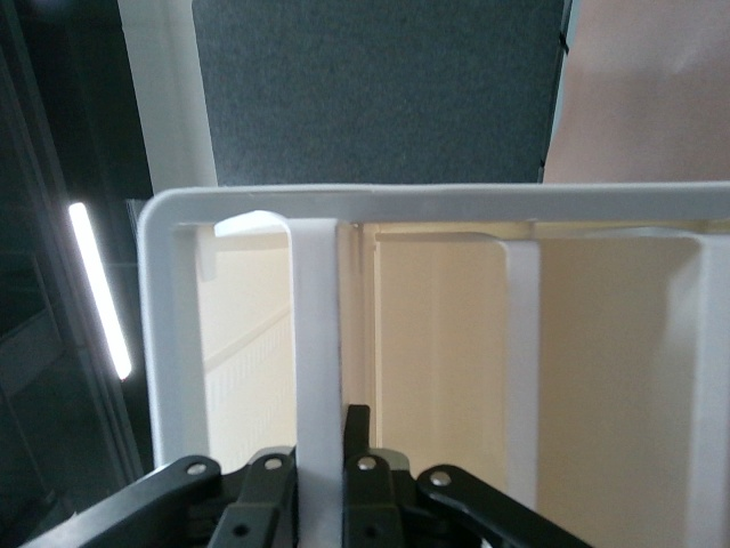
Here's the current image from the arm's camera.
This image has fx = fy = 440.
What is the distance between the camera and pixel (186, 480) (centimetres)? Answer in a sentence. The z-distance from the camera to pixel (186, 480) is 10.8 cm.
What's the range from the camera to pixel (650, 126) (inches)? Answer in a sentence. From the lens, pixel (650, 126) is about 13.7 in away.
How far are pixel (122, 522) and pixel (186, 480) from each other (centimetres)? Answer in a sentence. The real-world distance between pixel (122, 522) and pixel (186, 480) is approximately 1.6 cm.
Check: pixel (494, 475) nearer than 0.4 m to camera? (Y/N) Y
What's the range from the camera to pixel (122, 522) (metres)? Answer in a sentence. From the lens, pixel (122, 522) is about 0.094 m away.
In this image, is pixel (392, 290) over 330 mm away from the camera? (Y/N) N
